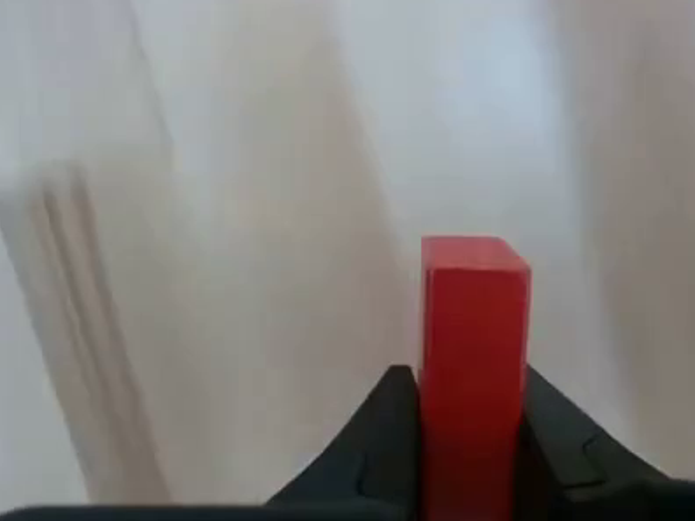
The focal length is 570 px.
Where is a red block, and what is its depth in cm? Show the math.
Position in the image: (472, 371)
Opposite edges: (422, 420), (521, 423)
Span in pixels = √((521 - 422)² + (423 - 420)²) = 99 px
Physical span ≈ 1.4 cm
Depth = focal length × physical span / span in pixels = 570 × 1.4 / 99 = 8.1 cm
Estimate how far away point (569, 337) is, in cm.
13.8
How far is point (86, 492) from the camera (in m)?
0.14
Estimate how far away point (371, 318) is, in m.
0.14
